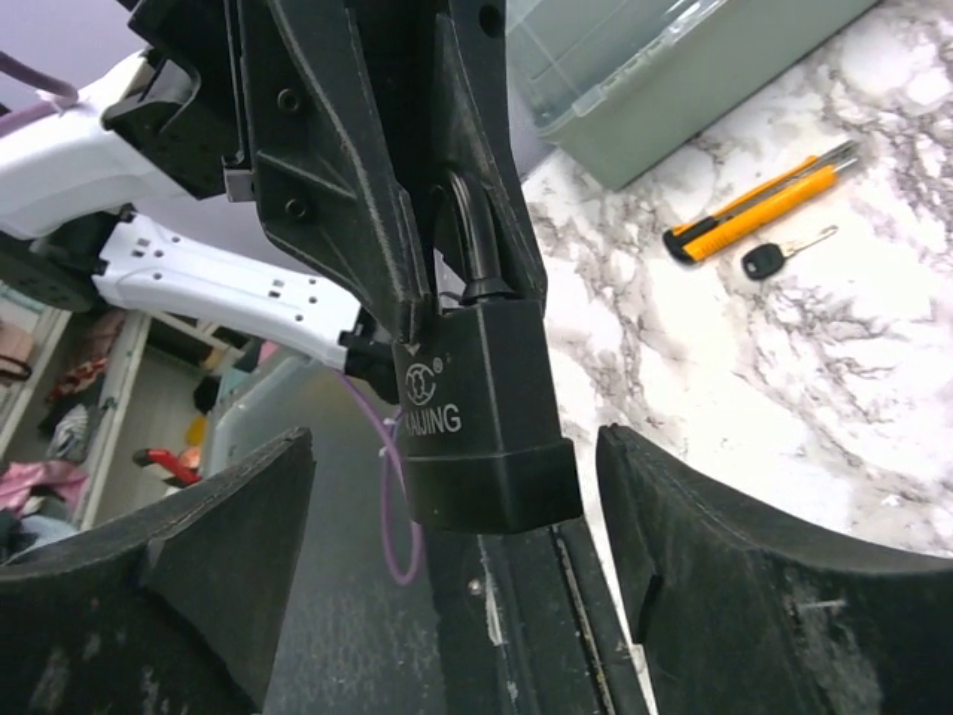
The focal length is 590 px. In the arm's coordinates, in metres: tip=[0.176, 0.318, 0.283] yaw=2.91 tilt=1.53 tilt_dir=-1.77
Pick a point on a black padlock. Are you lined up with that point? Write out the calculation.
Black padlock: at (480, 425)
Where the gripper would land, going straight down: (458, 438)
Gap right in the picture ≈ 0.023 m
Gap up in the picture ≈ -0.014 m (measured in the arm's xy plane; from this camera angle, the point appears above the landing spot)
Picture right, in the arm's axes = (cos(yaw), sin(yaw)) = (cos(2.91), sin(2.91)) = (-0.973, 0.230)
Picture up, in the arm's axes = (-sin(yaw), cos(yaw)) = (-0.230, -0.973)
Move = gap right × picture right + gap up × picture up = 0.023 × (-0.973, 0.230) + (-0.014) × (-0.230, -0.973) = (-0.019, 0.019) m
Goal = tip + move = (0.176, 0.318) + (-0.019, 0.019) = (0.157, 0.337) m
Distance to move = √((-0.019)² + 0.019²) = 0.027 m
Lined up (within 0.02 m)? 0.027 ≥ 0.02, so no
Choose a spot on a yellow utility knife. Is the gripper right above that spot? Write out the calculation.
Yellow utility knife: at (763, 201)
Where the gripper would land, going straight down: (458, 438)
Gap right in the picture ≈ 0.079 m
Gap up in the picture ≈ 0.276 m
Picture right, in the arm's axes = (cos(yaw), sin(yaw)) = (cos(2.91), sin(2.91)) = (-0.973, 0.230)
Picture up, in the arm's axes = (-sin(yaw), cos(yaw)) = (-0.230, -0.973)
Move = gap right × picture right + gap up × picture up = 0.079 × (-0.973, 0.230) + 0.276 × (-0.230, -0.973) = (-0.140, -0.250) m
Goal = tip + move = (0.176, 0.318) + (-0.140, -0.250) = (0.036, 0.068) m
Distance to move = √((-0.140)² + (-0.250)²) = 0.287 m
Lined up (within 0.02 m)? 0.287 ≥ 0.02, so no
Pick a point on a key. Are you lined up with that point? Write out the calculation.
Key: at (775, 258)
Where the gripper would land, going straight down: (458, 438)
Gap right in the picture ≈ 0.070 m
Gap up in the picture ≈ 0.231 m
Picture right, in the arm's axes = (cos(yaw), sin(yaw)) = (cos(2.91), sin(2.91)) = (-0.973, 0.230)
Picture up, in the arm's axes = (-sin(yaw), cos(yaw)) = (-0.230, -0.973)
Move = gap right × picture right + gap up × picture up = 0.070 × (-0.973, 0.230) + 0.231 × (-0.230, -0.973) = (-0.121, -0.209) m
Goal = tip + move = (0.176, 0.318) + (-0.121, -0.209) = (0.055, 0.109) m
Distance to move = √((-0.121)² + (-0.209)²) = 0.241 m
Lined up (within 0.02 m)? 0.241 ≥ 0.02, so no
